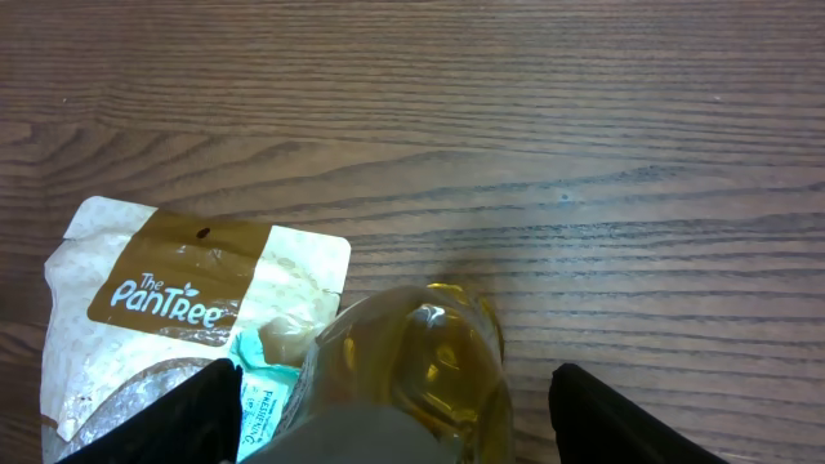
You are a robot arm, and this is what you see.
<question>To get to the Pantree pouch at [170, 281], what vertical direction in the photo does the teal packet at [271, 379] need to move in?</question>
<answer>up</answer>
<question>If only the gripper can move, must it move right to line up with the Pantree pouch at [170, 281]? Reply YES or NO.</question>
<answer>NO</answer>
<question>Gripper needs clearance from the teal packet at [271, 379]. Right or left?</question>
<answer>right</answer>
